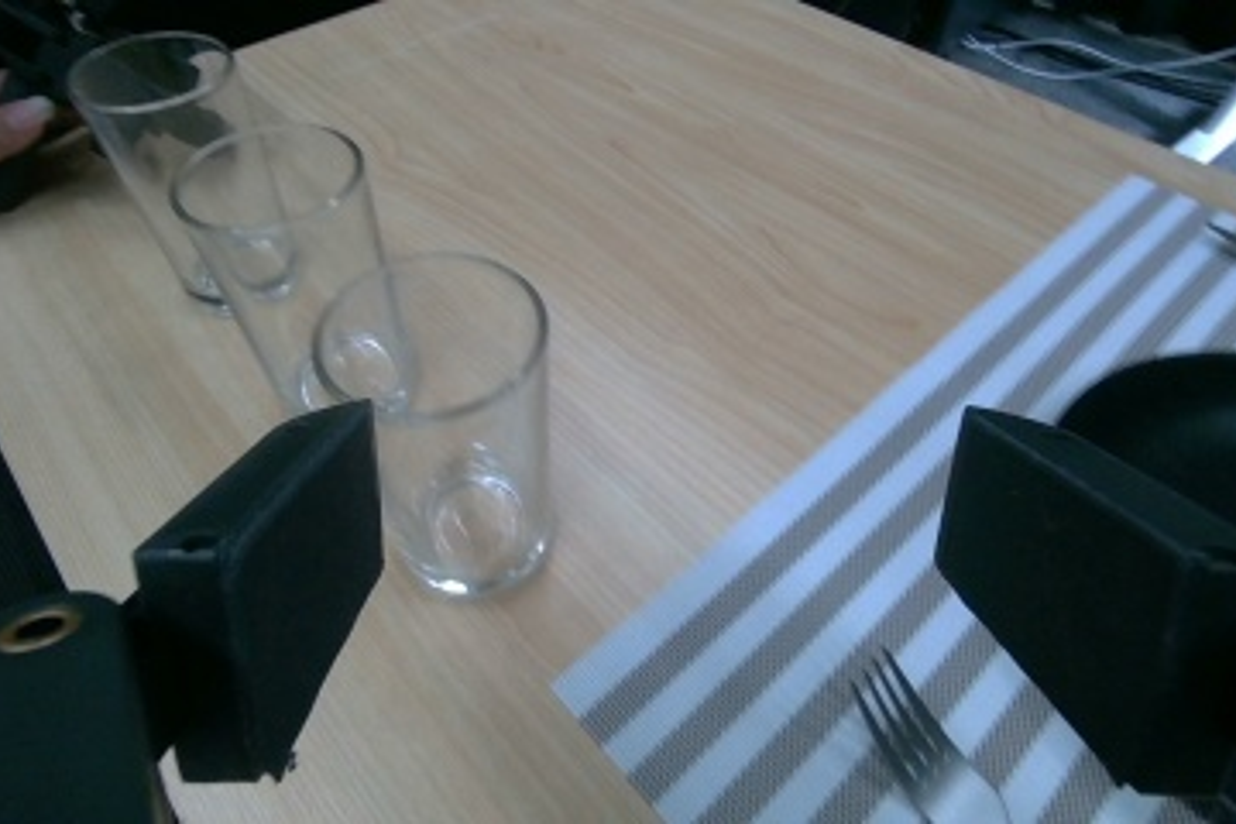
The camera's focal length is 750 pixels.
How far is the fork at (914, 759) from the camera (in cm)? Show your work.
Actual span ≈ 2.2 cm
Edge pixels: (892, 777), (947, 735)
Span in pixels = √((947 − 892)² + (777 − 735)²) = 69 px
Distance = focal length × actual span / span in pixels = 750 × 2.2 / 69 = 23.9 cm
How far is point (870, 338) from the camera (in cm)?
35.0
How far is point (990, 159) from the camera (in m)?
0.445
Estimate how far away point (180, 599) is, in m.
0.064
